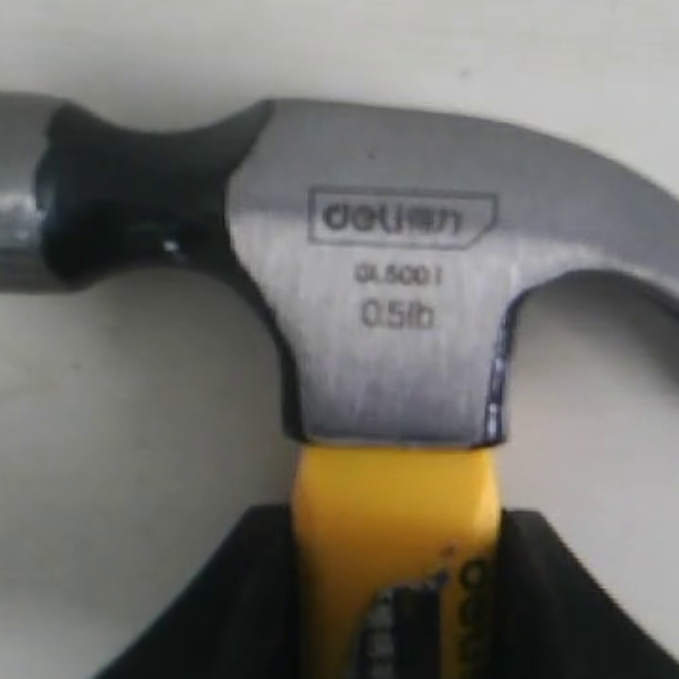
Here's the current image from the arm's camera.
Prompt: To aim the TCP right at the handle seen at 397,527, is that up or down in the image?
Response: Up

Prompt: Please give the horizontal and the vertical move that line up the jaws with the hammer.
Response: Left by 0.2 cm / up by 5.0 cm

